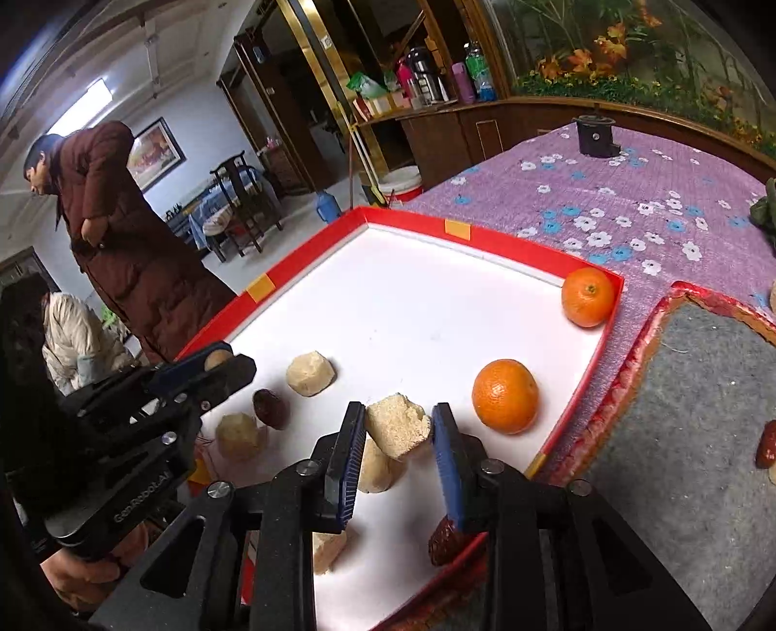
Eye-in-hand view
[request] How far into the scene is the pale rough chunk @ (327, 546), counting from the camera?
(a) 7 cm
(b) 10 cm
[reply] b
[request] From the camera, how far is the beige chunk @ (397, 423)?
(a) 3 cm
(b) 12 cm
(c) 6 cm
(d) 1 cm
[reply] b
[request] If I'm looking through this camera, how far away is the brown fruit @ (270, 410)?
(a) 8 cm
(b) 17 cm
[reply] b
